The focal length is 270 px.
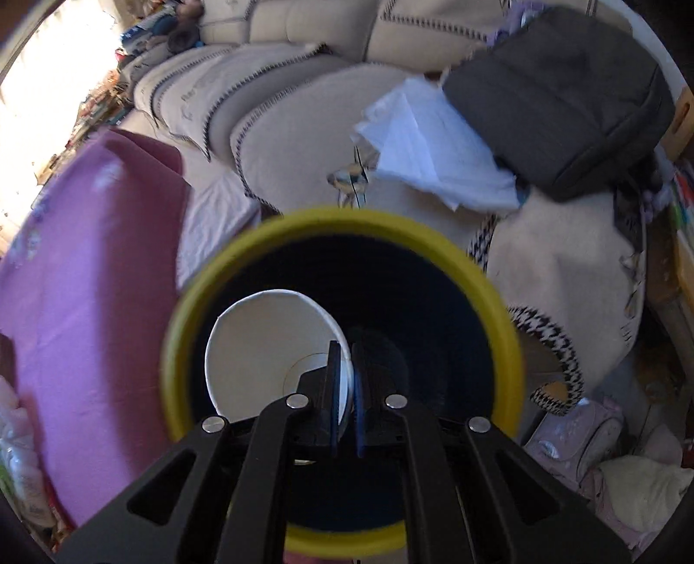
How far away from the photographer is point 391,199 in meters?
0.423

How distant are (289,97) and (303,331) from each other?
2.062 feet

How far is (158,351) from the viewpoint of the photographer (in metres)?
0.144

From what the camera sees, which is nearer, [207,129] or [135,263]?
[135,263]

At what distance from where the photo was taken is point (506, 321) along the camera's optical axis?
123 millimetres

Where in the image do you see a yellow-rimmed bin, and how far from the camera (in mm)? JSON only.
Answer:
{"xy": [347, 226], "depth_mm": 170}

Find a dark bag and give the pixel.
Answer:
[560,96]

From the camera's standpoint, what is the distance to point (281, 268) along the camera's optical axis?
0.611ft

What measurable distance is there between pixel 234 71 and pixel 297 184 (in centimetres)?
59.3

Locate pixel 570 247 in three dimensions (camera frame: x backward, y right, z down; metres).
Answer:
(-0.231, 0.270, -0.044)

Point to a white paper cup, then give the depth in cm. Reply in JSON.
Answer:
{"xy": [269, 347], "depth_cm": 14.8}

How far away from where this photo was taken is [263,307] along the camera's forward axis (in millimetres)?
139

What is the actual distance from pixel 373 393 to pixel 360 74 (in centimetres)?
79.6

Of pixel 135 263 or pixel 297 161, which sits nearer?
pixel 135 263

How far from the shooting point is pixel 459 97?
353 mm

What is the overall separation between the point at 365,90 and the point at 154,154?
0.526 metres

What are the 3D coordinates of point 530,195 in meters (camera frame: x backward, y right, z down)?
(-0.324, 0.289, -0.137)

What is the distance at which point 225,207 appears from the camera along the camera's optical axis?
74.2cm

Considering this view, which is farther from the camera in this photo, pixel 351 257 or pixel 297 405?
pixel 351 257

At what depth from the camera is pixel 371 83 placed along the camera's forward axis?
547mm
